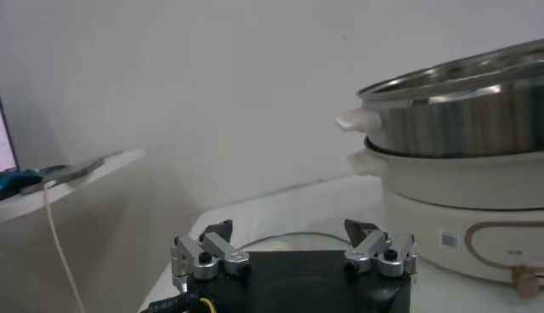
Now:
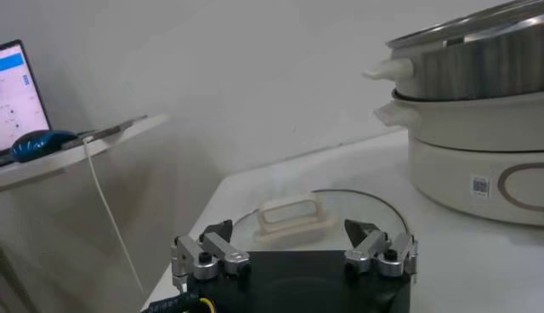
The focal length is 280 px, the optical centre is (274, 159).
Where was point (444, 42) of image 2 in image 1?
[411, 101]
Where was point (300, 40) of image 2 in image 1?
[279, 79]
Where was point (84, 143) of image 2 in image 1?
[45, 189]
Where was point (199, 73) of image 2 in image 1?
[177, 108]
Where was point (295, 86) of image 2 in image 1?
[273, 123]
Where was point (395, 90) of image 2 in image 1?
[367, 138]
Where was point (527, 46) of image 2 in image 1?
[483, 113]
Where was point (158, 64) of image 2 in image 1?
[136, 98]
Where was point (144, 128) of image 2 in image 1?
[116, 167]
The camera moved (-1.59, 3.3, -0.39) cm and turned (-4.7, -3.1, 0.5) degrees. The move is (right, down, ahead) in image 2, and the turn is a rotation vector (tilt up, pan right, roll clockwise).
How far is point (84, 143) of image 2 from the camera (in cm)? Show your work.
Match in image 1: (45, 189)
Lens distortion: small
Without the rotation = (45, 189) rotated by (4.7, 3.1, -0.5) degrees = (71, 167)
Parallax in y = 167 - 143 = 24 px
Pixels from centre = 167 - 159 = 8 px
Depth = (focal length · move down - pixels from centre · move ahead) / parallax = (280 · 3.3 - 8 · (-0.39)) / 24 = (924 - (-3.12)) / 24 = 927.12 / 24 = 38.6 cm
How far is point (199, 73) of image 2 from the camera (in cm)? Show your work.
Match in image 1: (177, 108)
Lens distortion: small
Without the rotation = (177, 108) rotated by (4.7, 3.1, -0.5) degrees = (192, 86)
Parallax in y = 86 - 73 = 13 px
Pixels from centre = 86 - 159 = -73 px
Depth = (focal length · move down - pixels from centre · move ahead) / parallax = (280 · 3.3 - (-73) · (-0.39)) / 13 = (924 - 28.47) / 13 = 895.53 / 13 = 68.9 cm
